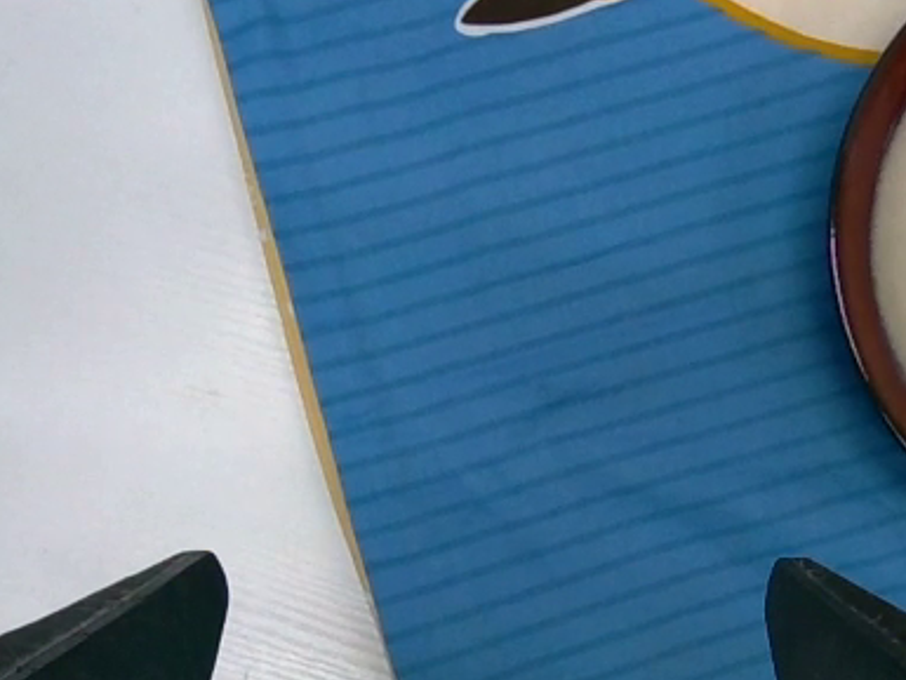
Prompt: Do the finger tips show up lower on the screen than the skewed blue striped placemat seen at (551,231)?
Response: Yes.

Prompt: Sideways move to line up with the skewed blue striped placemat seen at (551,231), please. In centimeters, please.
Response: Something like 1.2 cm to the right.

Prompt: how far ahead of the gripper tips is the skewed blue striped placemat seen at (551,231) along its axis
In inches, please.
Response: Still 7.0 in.

